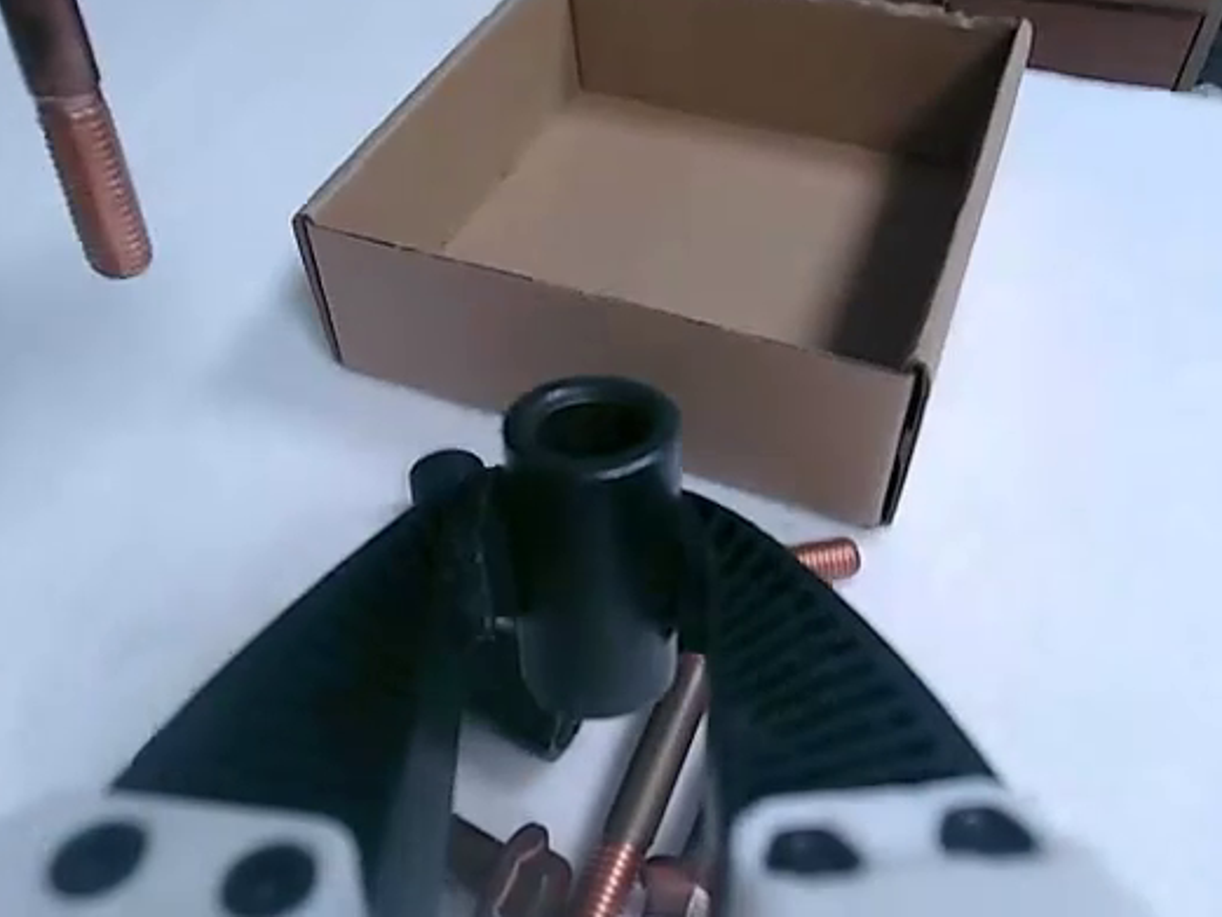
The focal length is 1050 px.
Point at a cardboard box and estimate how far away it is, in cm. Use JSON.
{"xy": [688, 179], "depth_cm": 35.5}
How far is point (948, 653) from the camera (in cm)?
22.8
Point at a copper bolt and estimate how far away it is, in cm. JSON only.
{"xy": [62, 31], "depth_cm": 14.2}
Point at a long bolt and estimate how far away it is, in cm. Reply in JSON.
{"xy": [641, 800], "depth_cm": 19.9}
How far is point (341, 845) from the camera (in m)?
0.077
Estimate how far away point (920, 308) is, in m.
0.306
